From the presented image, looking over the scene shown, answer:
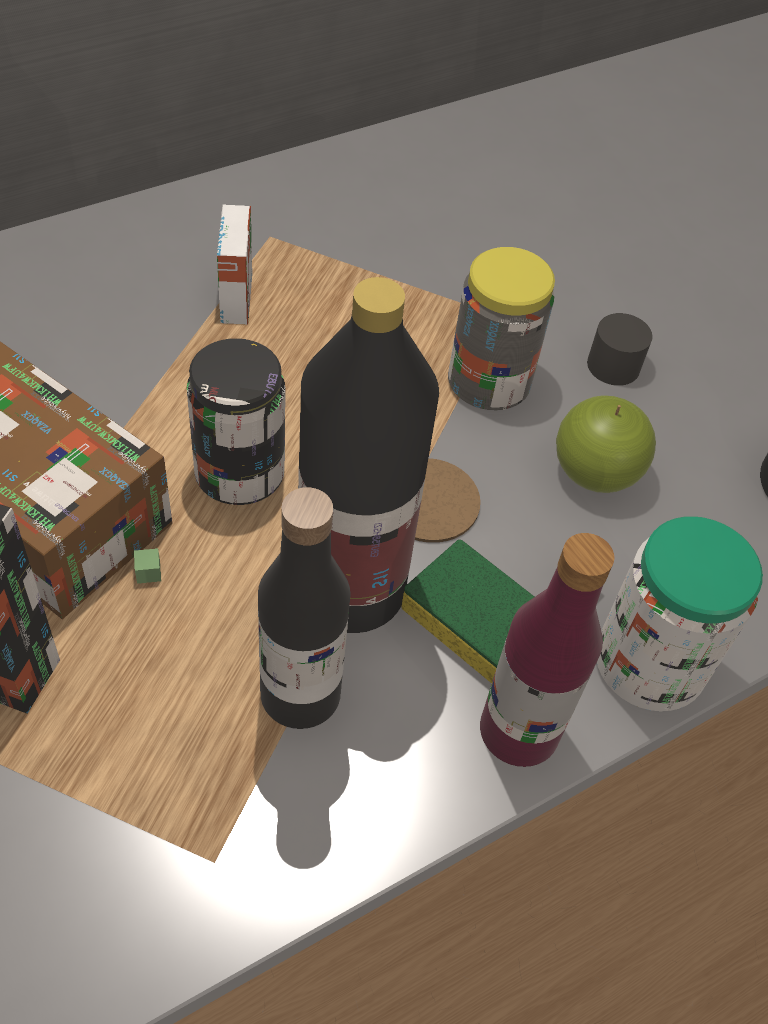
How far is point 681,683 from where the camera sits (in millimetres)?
816

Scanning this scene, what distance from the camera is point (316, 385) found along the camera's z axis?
69.5 centimetres

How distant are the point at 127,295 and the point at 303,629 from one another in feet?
1.640

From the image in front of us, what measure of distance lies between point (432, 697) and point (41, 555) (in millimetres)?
303

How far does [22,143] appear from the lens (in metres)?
1.111

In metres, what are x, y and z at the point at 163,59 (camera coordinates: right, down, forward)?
(-0.219, -0.450, 1.123)

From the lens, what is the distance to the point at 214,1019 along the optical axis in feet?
4.941

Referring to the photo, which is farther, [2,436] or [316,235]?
[316,235]

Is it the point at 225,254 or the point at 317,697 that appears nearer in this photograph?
the point at 317,697

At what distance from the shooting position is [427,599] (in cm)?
86.4

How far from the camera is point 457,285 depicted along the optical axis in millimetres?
1122

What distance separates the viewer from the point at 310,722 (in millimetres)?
820

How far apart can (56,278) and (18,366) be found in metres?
0.219

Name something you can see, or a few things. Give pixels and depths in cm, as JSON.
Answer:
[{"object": "cube", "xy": [147, 566], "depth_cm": 87.7}, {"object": "jar", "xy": [678, 612], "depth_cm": 75.4}]

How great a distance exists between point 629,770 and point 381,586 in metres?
1.069

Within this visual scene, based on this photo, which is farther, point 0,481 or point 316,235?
point 316,235

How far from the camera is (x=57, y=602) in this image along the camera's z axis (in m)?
0.844

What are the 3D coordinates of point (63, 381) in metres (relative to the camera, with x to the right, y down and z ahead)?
(-0.286, -0.116, 1.008)
